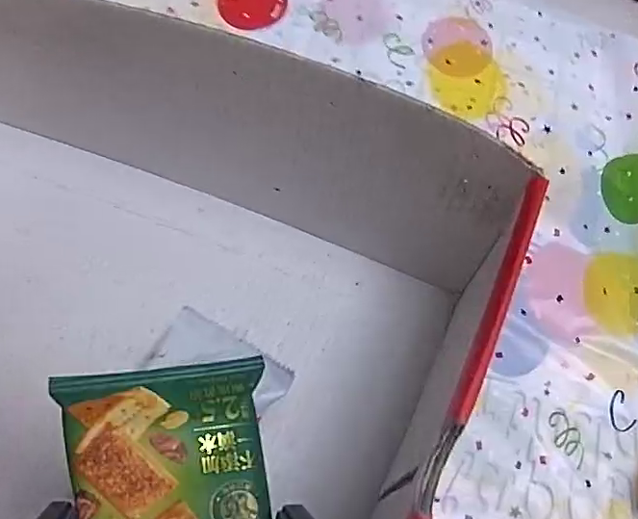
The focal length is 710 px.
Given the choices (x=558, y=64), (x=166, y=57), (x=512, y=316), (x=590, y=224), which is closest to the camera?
(x=166, y=57)

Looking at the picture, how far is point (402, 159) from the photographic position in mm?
265

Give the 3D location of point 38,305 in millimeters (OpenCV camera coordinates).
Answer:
(-127, 20, 310)

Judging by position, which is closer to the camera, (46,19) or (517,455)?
(46,19)

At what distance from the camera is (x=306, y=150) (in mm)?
285

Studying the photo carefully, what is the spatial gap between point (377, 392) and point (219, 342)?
0.072m

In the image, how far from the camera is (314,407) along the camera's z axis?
0.994 feet

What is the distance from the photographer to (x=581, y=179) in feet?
1.214

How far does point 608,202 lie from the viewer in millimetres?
366

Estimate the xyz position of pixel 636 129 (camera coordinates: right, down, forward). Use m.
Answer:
(0.188, -0.079, 0.388)

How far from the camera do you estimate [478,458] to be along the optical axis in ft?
0.988

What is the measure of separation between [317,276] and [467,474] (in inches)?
4.37

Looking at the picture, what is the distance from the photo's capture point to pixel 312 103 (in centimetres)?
26.1

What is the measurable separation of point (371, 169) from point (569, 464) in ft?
0.518

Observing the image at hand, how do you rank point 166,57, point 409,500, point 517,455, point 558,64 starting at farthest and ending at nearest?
point 558,64, point 517,455, point 166,57, point 409,500

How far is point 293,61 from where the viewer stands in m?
0.247

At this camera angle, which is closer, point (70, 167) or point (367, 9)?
point (70, 167)

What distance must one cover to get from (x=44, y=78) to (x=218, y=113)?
88mm

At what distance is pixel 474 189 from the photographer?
0.261m

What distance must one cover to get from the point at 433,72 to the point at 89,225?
0.668 feet

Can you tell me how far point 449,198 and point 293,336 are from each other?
9.5 cm

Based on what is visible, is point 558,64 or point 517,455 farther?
point 558,64

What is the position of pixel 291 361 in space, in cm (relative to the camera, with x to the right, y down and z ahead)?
(-1.2, 4.4, 31.1)
